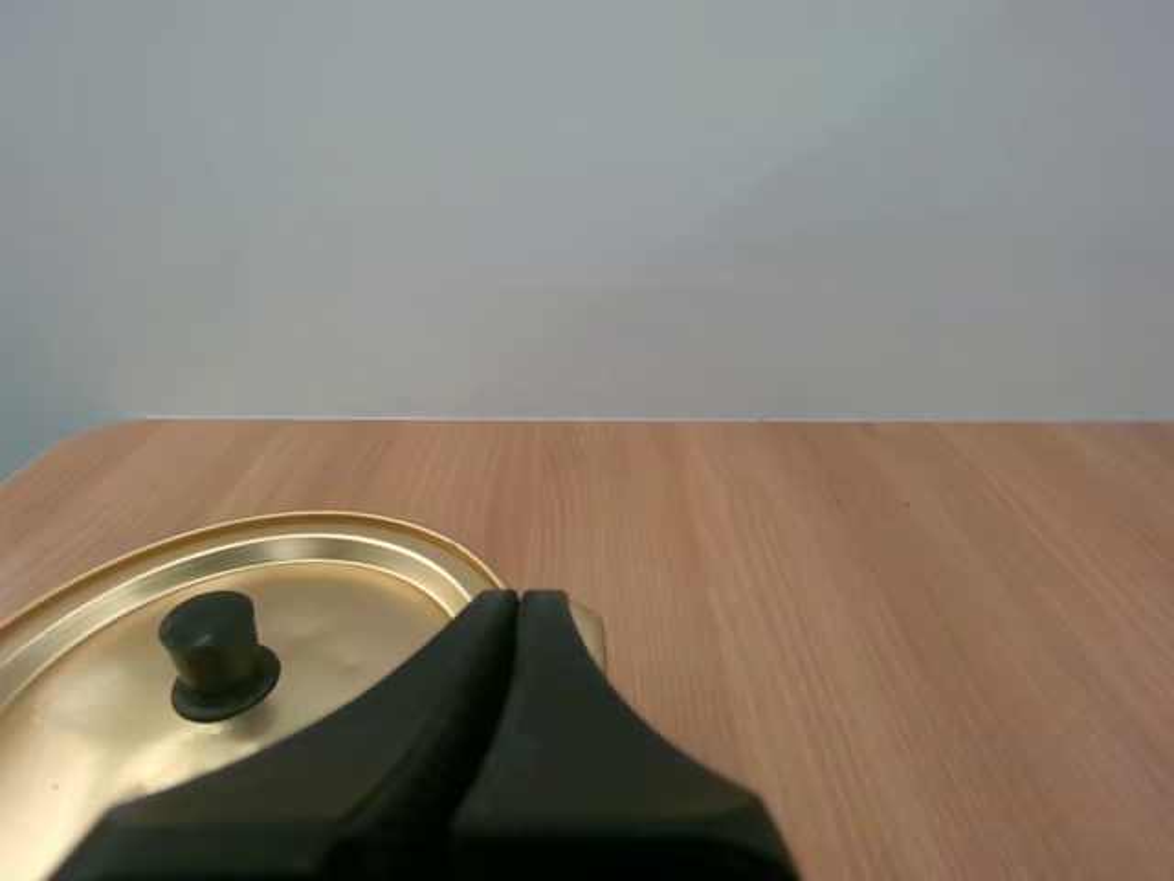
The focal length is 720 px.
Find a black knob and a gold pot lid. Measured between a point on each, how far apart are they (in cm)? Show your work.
Black knob: at (226, 669), depth ≈ 18.4 cm
Gold pot lid: at (353, 591), depth ≈ 24.2 cm
Difference across the image ≈ 1.5 cm
Depth difference = 24.2 − 18.4 = 5.8 cm
Straight-line distance = √(difference across the image² + depth difference²) = √(1.5² + 5.8²) = 6.0 cm
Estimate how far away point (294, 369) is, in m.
0.489
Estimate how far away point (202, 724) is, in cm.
19.0
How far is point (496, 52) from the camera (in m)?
0.389
